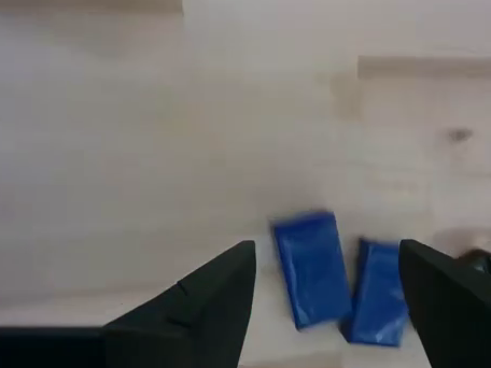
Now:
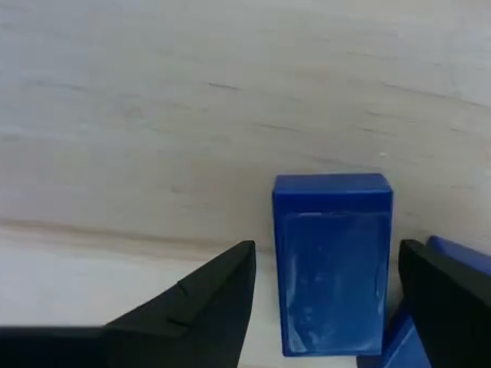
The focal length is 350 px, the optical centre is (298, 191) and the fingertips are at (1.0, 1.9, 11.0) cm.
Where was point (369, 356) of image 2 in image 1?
[346, 319]
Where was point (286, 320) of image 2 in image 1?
[295, 303]
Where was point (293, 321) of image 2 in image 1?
[299, 303]
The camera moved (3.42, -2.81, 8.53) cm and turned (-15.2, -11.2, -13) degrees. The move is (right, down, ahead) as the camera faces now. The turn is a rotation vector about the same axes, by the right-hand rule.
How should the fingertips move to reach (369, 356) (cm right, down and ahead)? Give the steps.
Same point in image 1: (346, 319)
Lens distortion: small
Without the rotation = (346, 319) rotated by (15.2, 11.2, 13) degrees = (393, 239)
Shift in y = 239 - 356 = -117 px
Pixels from centre = 239 - 191 = 48 px
Depth = (focal length × move down - pixels from centre × move ahead) / shift = (350 × (-2.81) - 48 × 8.53) / (-117) = (-983.5 - 409.44) / (-117) = -1392.94 / (-117) = 11.9 cm
Right of the camera = (x - centre x) × depth / focal length = (369 - 298) × 11.9 / 350 = 2.4 cm
Down from the camera = (y - centre y) × depth / focal length = (356 - 191) × 11.9 / 350 = 5.6 cm
Offset = (right, down, depth) - fingertips = (2.4, 5.6, 11.9) - (1.0, 1.9, 11.0) = (1.4, 3.7, 0.9) cm
Is that point where the fingertips would close? no
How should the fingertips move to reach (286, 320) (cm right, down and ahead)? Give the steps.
Same point in image 1: (295, 303)
Lens distortion: small
Without the rotation = (295, 303) rotated by (15.2, 11.2, 13) degrees = (348, 212)
Shift in y = 212 - 320 = -108 px
Pixels from centre = 212 - 191 = 21 px
Depth = (focal length × move down - pixels from centre × move ahead) / shift = (350 × (-2.81) - 21 × 8.53) / (-108) = (-983.5 - 179.13) / (-108) = -1162.63 / (-108) = 10.8 cm
Right of the camera = (x - centre x) × depth / focal length = (286 - 298) × 10.8 / 350 = -0.4 cm
Down from the camera = (y - centre y) × depth / focal length = (320 - 191) × 10.8 / 350 = 4.0 cm
Offset = (right, down, depth) - fingertips = (-0.4, 4.0, 10.8) - (1.0, 1.9, 11.0) = (-1.4, 2.1, -0.2) cm
Is that point where the fingertips would close? no
